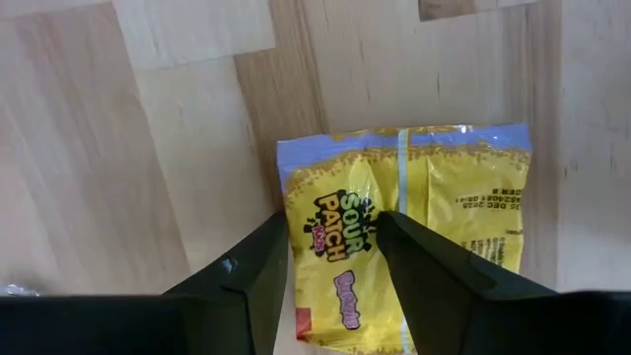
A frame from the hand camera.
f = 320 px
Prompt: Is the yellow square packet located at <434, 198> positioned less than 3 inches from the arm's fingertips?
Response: Yes

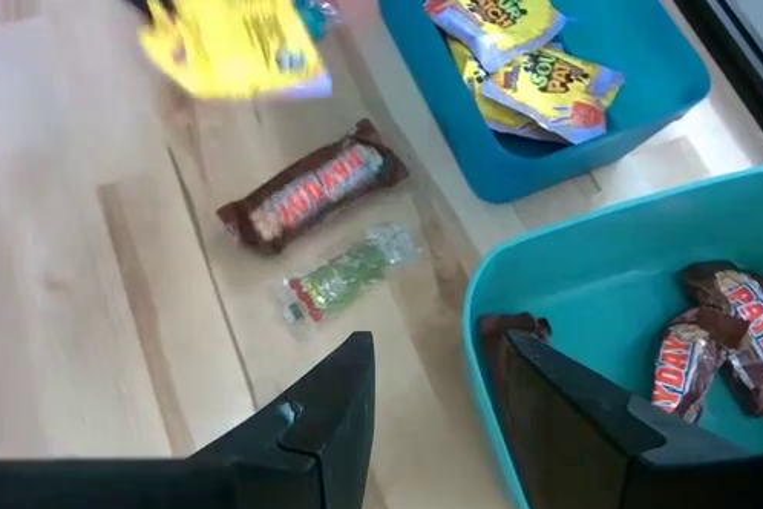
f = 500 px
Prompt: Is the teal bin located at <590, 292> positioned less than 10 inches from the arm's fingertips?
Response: Yes

